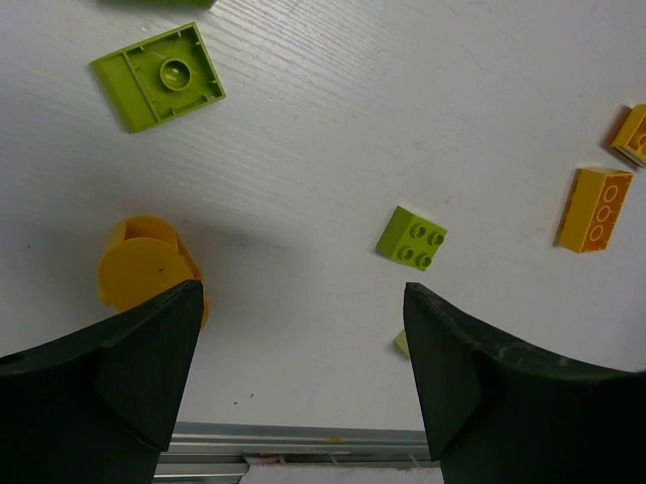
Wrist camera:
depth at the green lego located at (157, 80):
6.6 inches
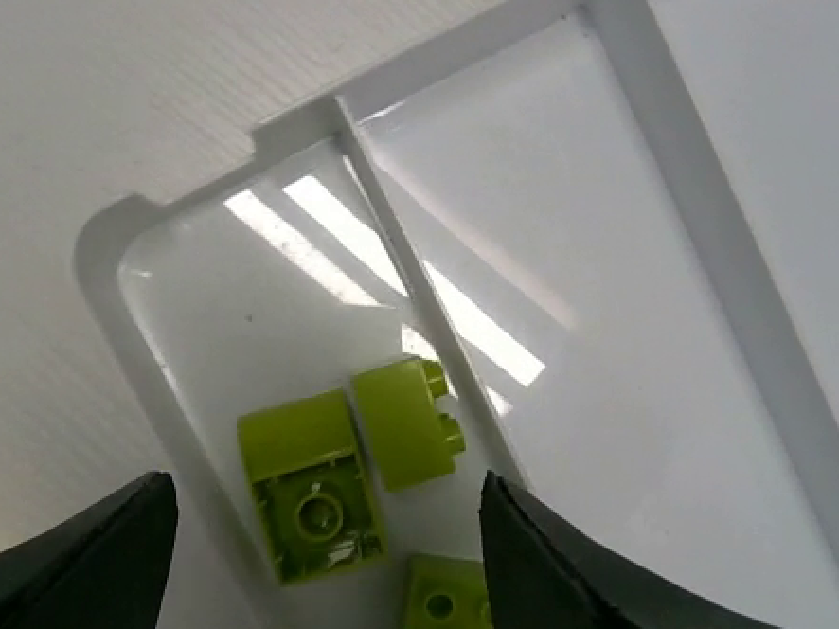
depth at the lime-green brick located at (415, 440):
7.5 inches
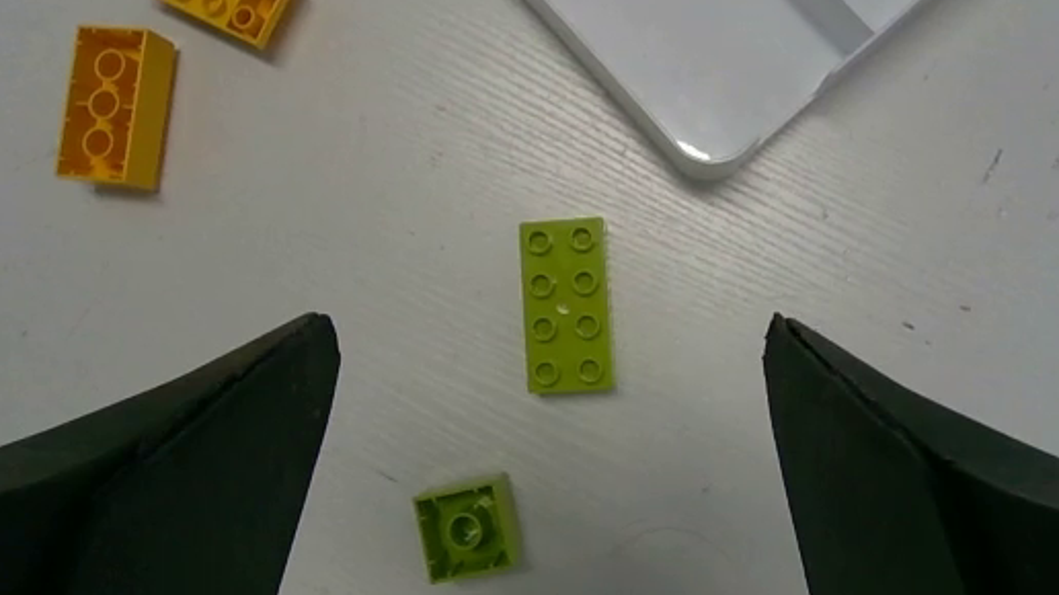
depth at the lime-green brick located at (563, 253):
11.8 inches
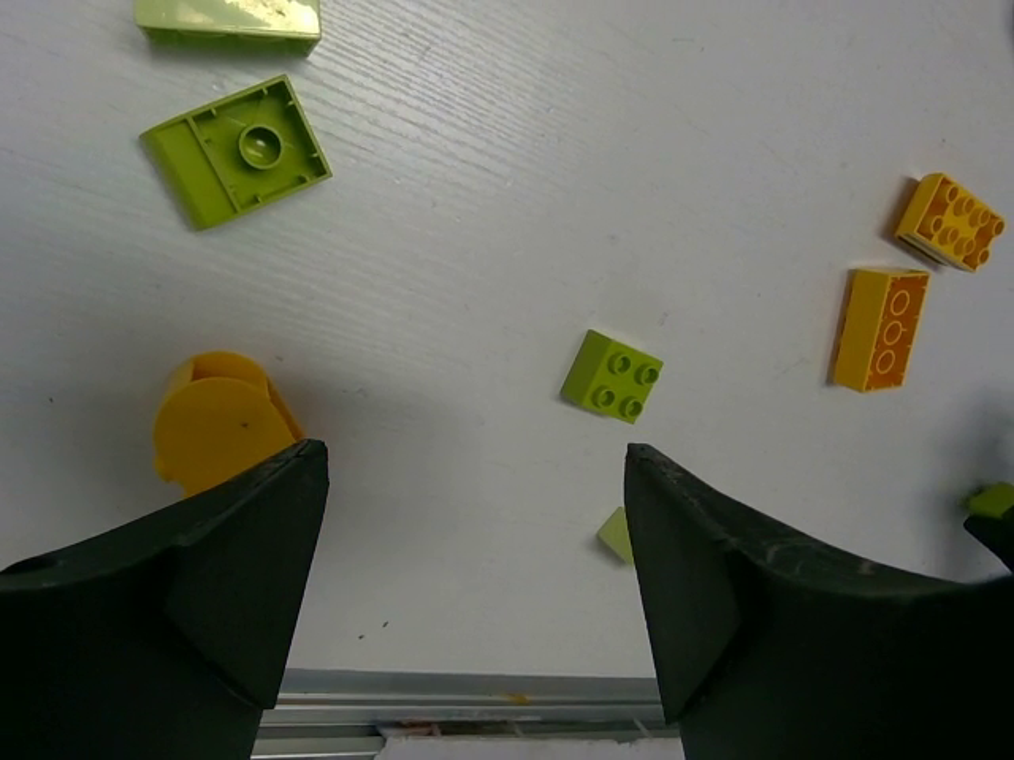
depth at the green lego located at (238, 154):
7.5 inches
